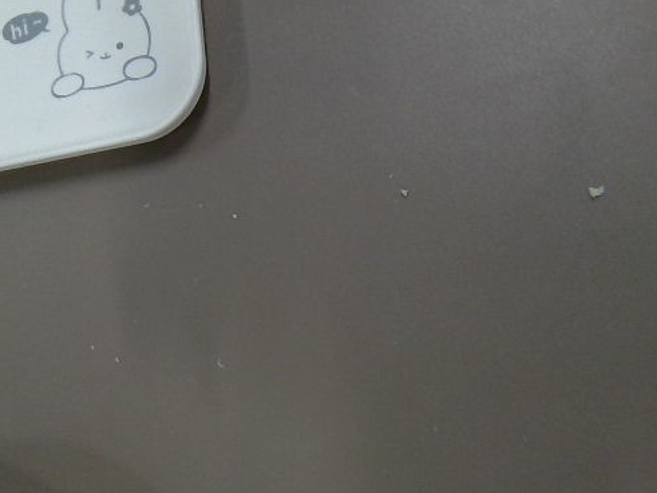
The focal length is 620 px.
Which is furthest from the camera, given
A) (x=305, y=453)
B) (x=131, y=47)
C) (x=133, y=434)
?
(x=131, y=47)

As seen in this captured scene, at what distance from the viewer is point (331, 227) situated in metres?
0.277

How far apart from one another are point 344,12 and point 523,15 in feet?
0.261

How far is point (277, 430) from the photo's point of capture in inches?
10.65

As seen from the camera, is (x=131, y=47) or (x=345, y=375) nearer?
(x=345, y=375)

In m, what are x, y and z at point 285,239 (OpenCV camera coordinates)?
(-0.019, -0.003, 0.282)

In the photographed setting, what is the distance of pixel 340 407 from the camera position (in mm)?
265

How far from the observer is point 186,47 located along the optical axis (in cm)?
30.4

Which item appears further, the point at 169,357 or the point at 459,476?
the point at 169,357

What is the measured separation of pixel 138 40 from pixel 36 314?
0.145 m

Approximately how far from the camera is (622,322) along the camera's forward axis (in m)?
0.243

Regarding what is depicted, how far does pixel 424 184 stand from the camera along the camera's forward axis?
27.0cm

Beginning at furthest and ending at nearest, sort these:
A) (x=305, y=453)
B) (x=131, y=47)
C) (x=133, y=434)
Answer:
(x=131, y=47)
(x=133, y=434)
(x=305, y=453)

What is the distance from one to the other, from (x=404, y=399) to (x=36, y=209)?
0.681 ft

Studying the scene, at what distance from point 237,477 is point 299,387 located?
4.9 cm

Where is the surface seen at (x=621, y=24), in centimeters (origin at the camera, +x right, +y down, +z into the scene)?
(12.1, -9.1, 25.9)

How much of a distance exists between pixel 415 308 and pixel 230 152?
0.374 ft

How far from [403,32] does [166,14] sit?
0.118 meters

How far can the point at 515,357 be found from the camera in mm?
251

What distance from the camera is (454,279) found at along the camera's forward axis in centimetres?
26.1

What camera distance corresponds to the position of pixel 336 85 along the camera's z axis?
0.286m

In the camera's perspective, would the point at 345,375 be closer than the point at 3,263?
Yes

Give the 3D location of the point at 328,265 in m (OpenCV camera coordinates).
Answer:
(0.000, 0.009, 0.275)
